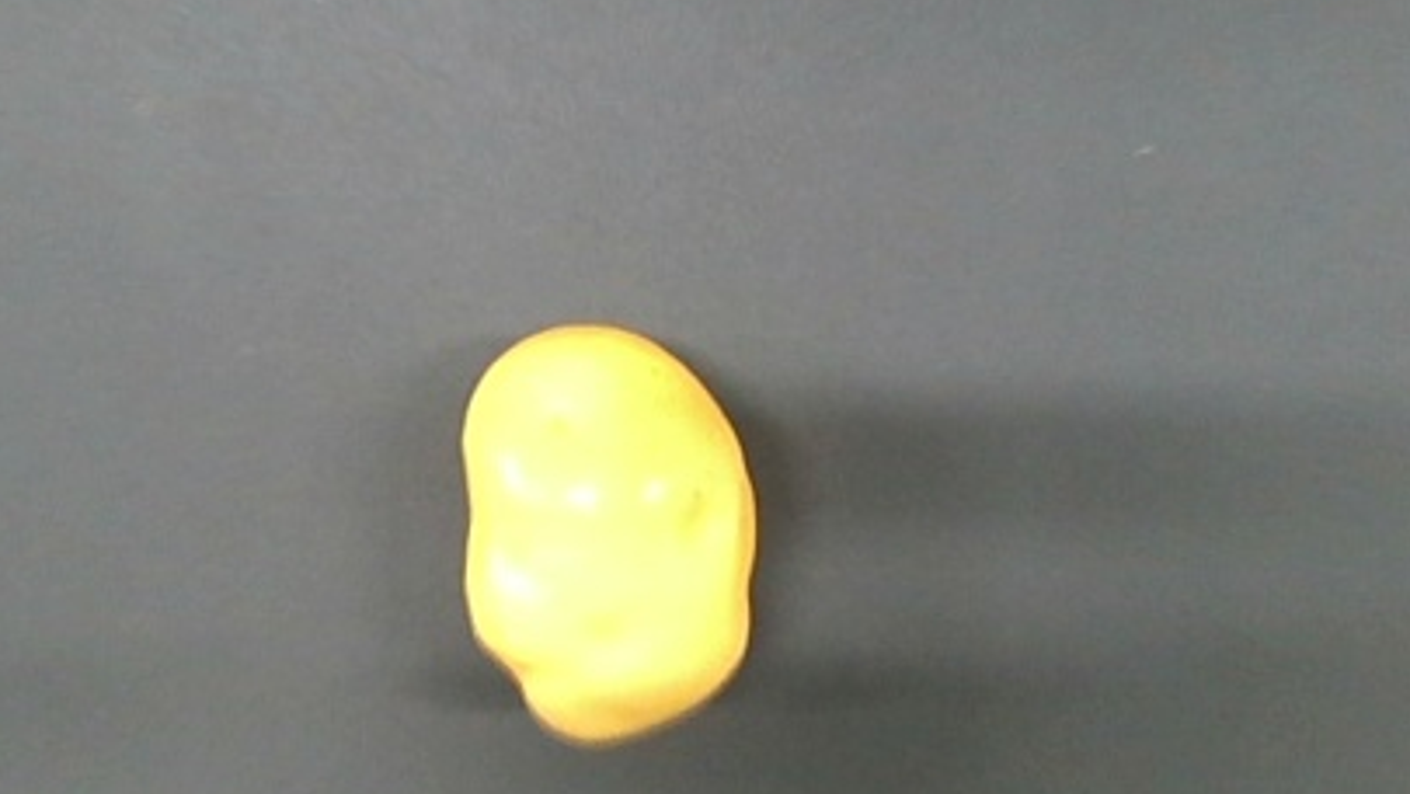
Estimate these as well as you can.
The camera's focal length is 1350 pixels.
- depth at the potato @ [604, 534]: 277 mm.
- the potato @ [604, 534] measured length: 91 mm.
- width (the potato @ [604, 534]): 63 mm.
